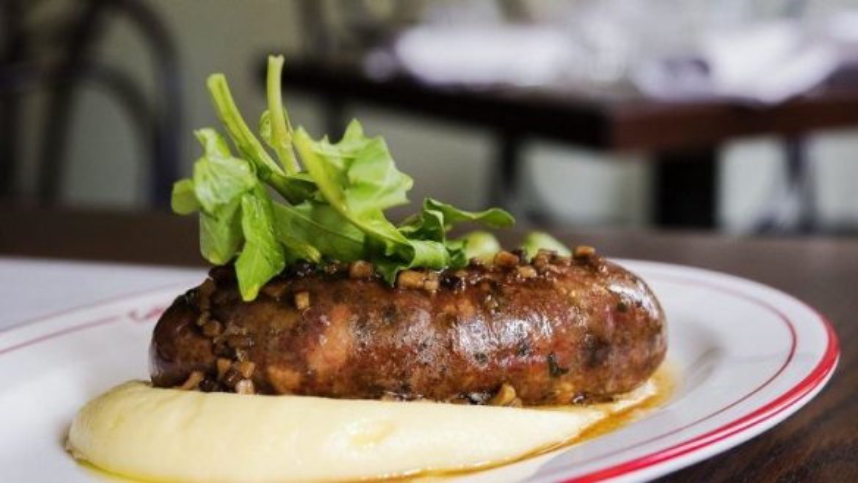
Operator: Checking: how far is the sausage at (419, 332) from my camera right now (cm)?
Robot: 47.5 centimeters.
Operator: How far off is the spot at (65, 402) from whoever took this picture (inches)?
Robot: 20.4 inches.
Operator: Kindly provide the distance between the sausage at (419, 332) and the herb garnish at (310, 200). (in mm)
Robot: 43 millimeters.
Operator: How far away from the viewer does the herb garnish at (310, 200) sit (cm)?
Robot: 48.4 centimeters.
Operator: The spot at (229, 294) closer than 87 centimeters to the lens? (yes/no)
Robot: Yes.
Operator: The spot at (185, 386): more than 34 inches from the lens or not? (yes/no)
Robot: No.
